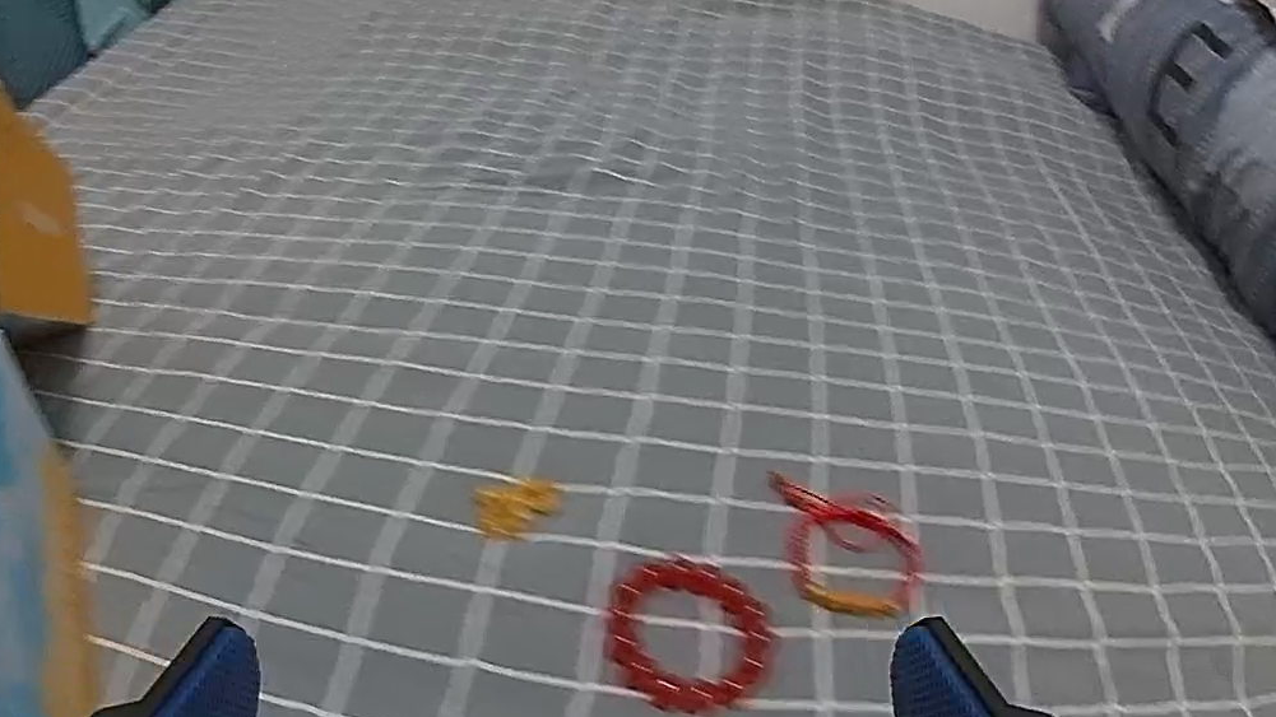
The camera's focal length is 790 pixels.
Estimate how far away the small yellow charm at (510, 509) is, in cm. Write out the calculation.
True span ≈ 4.0 cm
Edges: (477, 514), (560, 504)
Apparent span = √((560 - 477)² + (514 - 504)²) = 84 px
Depth = focal length · true span / apparent span = 790 · 4.0 / 84 = 37.6 cm
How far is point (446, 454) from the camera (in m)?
0.401
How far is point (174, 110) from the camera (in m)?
0.798
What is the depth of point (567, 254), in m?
0.569
